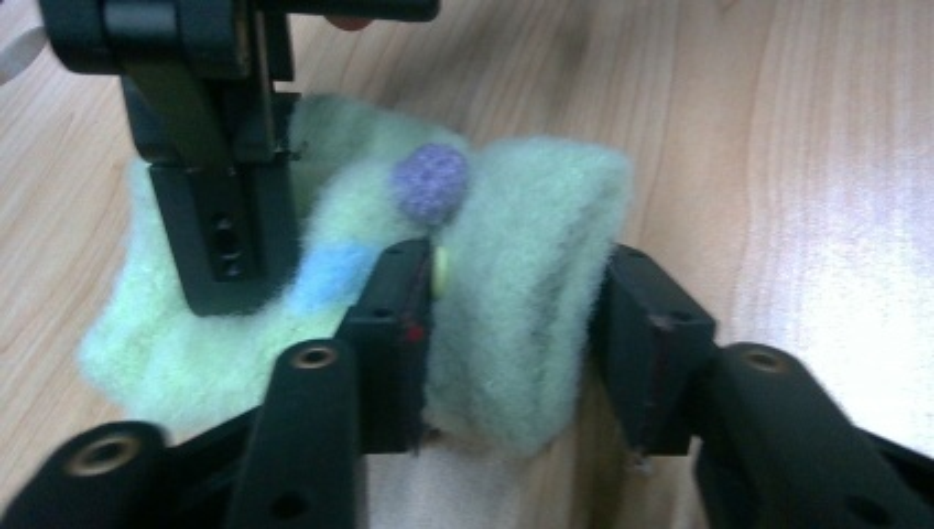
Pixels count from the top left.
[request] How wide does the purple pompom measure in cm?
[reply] 1.7
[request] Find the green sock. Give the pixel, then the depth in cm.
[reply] x=518, y=287, 8.3 centimeters
